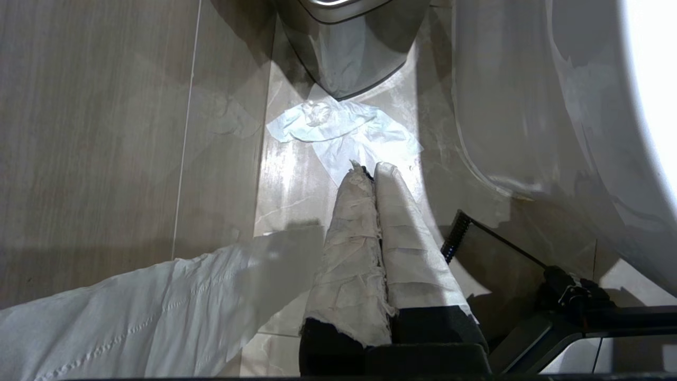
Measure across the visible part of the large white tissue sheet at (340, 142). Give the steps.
True size ≈ 13.6 cm
Edge pixels: (323, 166), (369, 105)
Apparent size = √((369 − 323)² + (166 − 105)²) = 76 px
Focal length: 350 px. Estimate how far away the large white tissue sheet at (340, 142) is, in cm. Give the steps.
Depth = focal length × true size / apparent size = 350 × 13.6 / 76 = 62.6 cm
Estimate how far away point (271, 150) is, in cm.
63.0
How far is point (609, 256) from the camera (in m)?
0.630
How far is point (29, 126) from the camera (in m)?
0.194
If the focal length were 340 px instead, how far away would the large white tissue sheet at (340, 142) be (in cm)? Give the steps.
Depth = focal length × true size / apparent size = 340 × 13.6 / 76 = 60.8 cm
